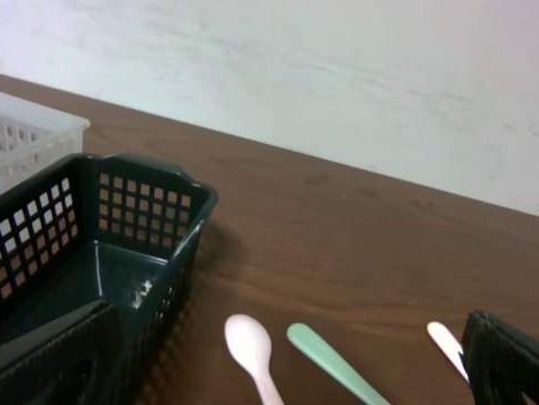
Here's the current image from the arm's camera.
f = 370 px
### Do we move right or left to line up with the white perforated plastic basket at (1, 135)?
left

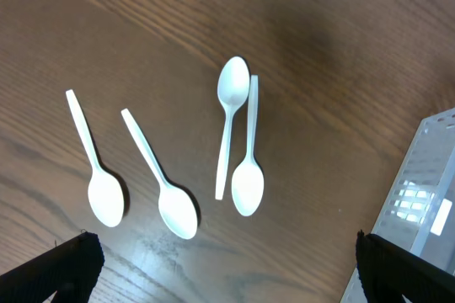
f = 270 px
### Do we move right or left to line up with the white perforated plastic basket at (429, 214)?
right

